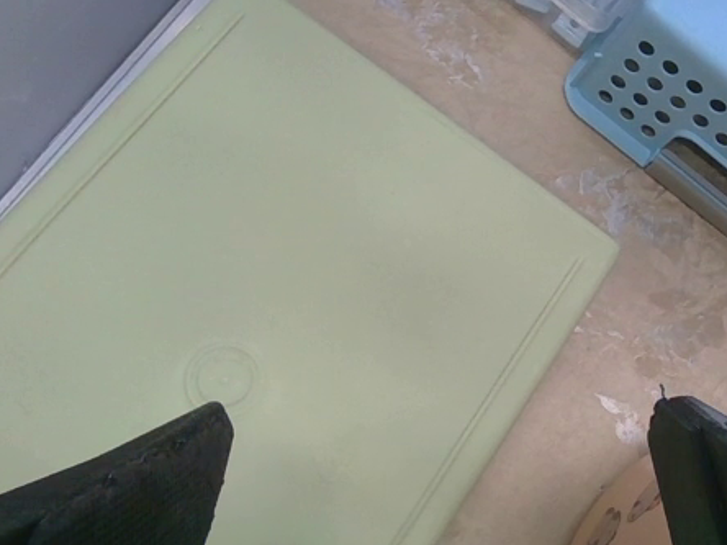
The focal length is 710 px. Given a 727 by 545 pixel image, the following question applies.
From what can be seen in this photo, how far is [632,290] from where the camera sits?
356mm

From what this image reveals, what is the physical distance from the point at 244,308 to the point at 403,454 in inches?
3.05

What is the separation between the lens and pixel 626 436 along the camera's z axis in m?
0.34

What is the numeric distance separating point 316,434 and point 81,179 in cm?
12.2

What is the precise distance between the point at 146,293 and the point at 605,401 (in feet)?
0.72

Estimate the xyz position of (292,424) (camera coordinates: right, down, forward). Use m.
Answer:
(-0.024, 0.054, 0.255)

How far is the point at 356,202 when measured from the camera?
0.898 ft

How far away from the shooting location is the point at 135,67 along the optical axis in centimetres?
41.4

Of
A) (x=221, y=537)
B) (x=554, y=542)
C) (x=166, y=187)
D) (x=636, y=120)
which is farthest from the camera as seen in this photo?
(x=636, y=120)

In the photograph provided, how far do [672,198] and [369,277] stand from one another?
0.656ft

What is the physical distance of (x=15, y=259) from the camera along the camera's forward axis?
0.26 meters

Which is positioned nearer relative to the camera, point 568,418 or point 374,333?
point 374,333

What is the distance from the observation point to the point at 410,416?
0.847ft

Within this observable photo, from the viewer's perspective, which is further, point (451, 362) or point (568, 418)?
point (568, 418)

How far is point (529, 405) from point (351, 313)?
0.415 ft

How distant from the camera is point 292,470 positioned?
252 millimetres

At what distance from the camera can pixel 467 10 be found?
388 millimetres

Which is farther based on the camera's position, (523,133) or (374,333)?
(523,133)

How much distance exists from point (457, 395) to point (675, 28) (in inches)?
7.56

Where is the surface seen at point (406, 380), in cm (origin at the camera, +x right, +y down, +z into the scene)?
(1.7, 4.0, 26.1)

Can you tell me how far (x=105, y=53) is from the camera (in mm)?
403

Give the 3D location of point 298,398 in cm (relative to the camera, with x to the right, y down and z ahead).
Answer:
(-2.2, 4.5, 25.7)

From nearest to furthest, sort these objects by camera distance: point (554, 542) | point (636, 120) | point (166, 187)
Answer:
point (166, 187) → point (554, 542) → point (636, 120)
